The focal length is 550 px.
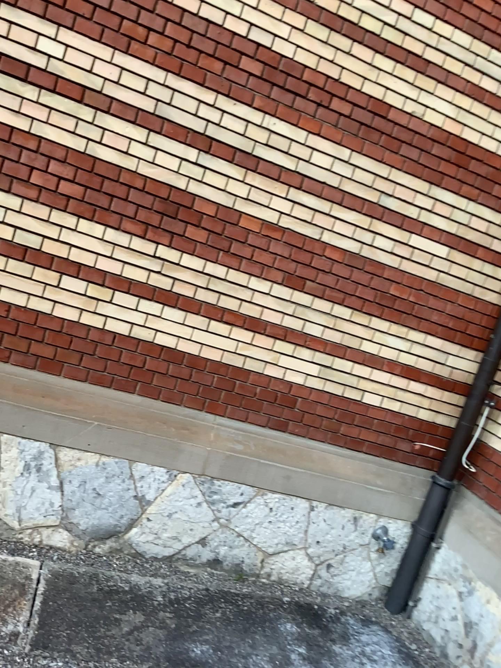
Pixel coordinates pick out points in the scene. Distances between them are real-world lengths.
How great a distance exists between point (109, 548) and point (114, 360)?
3.20ft

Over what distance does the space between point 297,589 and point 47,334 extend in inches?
77.5

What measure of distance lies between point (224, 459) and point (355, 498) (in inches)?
32.7

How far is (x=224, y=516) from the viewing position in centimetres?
300

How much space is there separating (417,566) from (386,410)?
0.91 metres

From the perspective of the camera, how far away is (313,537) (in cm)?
317

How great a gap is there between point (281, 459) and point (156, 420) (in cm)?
74

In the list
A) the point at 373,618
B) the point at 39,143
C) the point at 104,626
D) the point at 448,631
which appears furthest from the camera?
the point at 373,618

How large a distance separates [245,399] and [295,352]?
0.38 meters

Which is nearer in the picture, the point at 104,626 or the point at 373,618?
the point at 104,626

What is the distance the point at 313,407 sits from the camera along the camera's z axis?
124 inches

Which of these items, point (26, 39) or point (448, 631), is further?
point (448, 631)

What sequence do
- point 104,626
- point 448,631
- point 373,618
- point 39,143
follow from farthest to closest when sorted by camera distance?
1. point 373,618
2. point 448,631
3. point 39,143
4. point 104,626

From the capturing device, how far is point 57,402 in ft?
8.93

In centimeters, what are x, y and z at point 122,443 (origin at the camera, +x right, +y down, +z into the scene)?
(-65, 59, 280)

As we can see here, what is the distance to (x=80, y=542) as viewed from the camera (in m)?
2.82

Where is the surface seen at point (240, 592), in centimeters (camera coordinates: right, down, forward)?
(-5, 141, 291)

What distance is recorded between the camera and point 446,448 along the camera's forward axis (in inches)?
126

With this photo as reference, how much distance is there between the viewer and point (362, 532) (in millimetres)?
3244

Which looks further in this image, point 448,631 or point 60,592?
point 448,631

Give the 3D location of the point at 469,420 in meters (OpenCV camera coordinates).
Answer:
(1.26, 0.53, 3.15)

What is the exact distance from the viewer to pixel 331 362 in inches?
122

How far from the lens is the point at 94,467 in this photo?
109 inches
